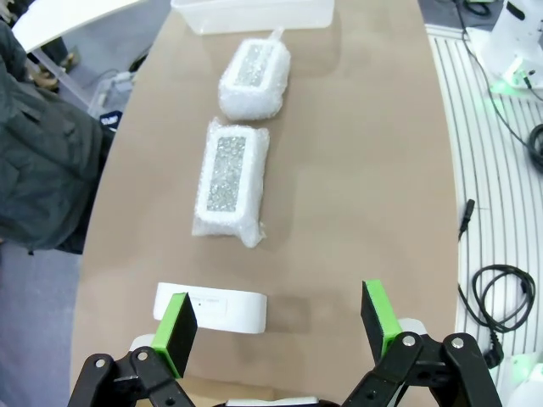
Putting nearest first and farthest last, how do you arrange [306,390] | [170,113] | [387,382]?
[387,382] < [306,390] < [170,113]

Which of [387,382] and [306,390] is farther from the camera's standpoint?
[306,390]

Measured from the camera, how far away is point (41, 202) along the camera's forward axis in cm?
51.4

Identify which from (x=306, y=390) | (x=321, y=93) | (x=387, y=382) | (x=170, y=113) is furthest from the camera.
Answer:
(x=170, y=113)

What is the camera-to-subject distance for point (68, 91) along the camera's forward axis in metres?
1.903

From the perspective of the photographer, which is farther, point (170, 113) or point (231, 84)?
point (170, 113)

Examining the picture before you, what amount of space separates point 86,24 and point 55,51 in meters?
1.887

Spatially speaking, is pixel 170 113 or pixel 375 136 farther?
pixel 170 113

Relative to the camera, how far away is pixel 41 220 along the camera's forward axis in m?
0.533

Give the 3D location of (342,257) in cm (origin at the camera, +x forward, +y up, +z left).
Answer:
(40.1, -6.5, -9.1)

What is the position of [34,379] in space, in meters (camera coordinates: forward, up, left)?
(1.354, -1.138, 1.592)

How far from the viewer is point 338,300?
1.264 ft

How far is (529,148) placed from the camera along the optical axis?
49.4cm

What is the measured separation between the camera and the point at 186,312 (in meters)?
0.131

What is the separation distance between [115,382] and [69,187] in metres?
0.639

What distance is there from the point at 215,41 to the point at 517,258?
2.468 feet

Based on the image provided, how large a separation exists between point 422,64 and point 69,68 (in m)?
2.821

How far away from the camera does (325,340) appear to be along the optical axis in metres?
0.372

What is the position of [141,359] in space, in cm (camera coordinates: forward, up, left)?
(9.0, -5.2, 4.6)

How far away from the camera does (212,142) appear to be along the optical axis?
0.423 metres

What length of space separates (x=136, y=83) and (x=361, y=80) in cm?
44.4

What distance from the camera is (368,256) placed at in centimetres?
39.6

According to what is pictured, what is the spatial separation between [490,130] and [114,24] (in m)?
2.926
